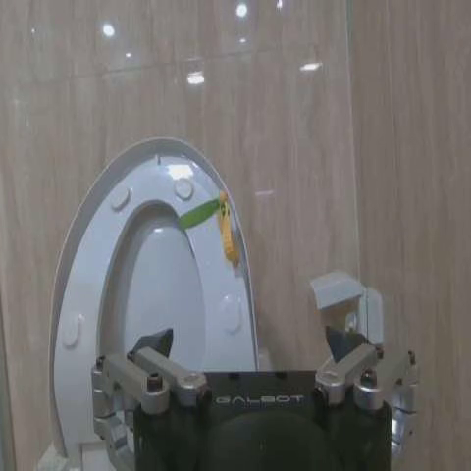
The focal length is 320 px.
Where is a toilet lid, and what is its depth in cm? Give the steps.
Position in the image: (138, 275)
Edge pixels: (52, 305), (250, 283)
Size in pixels = √((250 - 52)² + (305 - 283)²) = 199 px
Actual size ≈ 38.4 cm
Distance from the camera = focal length · actual size / size in pixels = 320 · 38.4 / 199 = 61.7 cm
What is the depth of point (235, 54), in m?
0.892
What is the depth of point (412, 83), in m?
0.556
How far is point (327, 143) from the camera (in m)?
0.888
